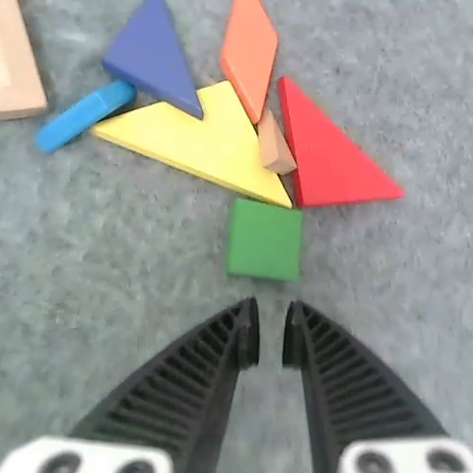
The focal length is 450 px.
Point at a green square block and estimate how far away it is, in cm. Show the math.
Position in the image: (263, 239)
Edge pixels: (260, 278), (268, 205)
Apparent span = √((268 − 260)² + (278 − 205)²) = 73 px
Real span ≈ 3.5 cm
Distance = focal length × real span ÷ apparent span = 450 × 3.5 ÷ 73 = 21.6 cm
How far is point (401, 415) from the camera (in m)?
0.087
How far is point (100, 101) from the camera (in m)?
0.180
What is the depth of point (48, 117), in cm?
18.3
